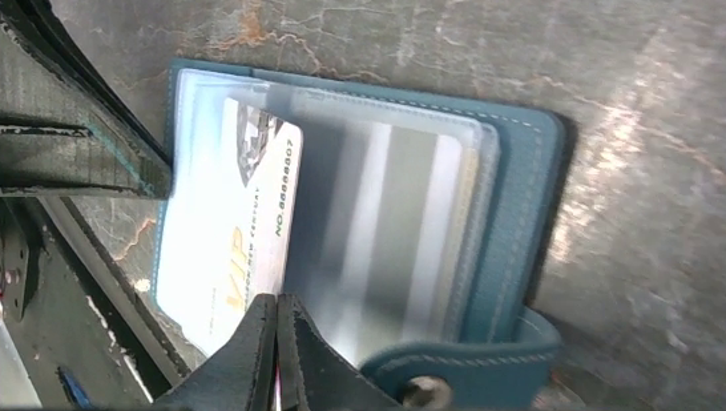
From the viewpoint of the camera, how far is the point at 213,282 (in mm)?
196

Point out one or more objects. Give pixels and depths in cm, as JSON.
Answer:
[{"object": "whitish-grey credit card", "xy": [234, 224], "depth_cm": 18.1}, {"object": "card holder", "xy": [523, 217], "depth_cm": 12.7}]

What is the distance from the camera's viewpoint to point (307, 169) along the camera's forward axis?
168 millimetres

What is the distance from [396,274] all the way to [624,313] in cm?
5.2

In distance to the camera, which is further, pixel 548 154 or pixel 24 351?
pixel 24 351

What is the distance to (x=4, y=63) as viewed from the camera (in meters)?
0.183

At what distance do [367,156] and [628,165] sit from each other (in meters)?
0.061

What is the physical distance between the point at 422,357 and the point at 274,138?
0.077m

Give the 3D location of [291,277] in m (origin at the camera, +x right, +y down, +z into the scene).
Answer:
(-0.022, 0.022, 0.174)

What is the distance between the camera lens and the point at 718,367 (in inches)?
4.26

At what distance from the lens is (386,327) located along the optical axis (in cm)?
15.0

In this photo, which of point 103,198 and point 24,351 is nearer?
point 103,198

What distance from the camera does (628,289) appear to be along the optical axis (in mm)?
118

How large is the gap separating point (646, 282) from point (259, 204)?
100mm

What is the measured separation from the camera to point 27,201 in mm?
349

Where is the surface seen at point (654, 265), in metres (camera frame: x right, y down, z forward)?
(0.054, 0.011, 0.115)

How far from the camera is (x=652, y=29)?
11.4 centimetres

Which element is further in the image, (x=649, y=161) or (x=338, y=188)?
(x=338, y=188)
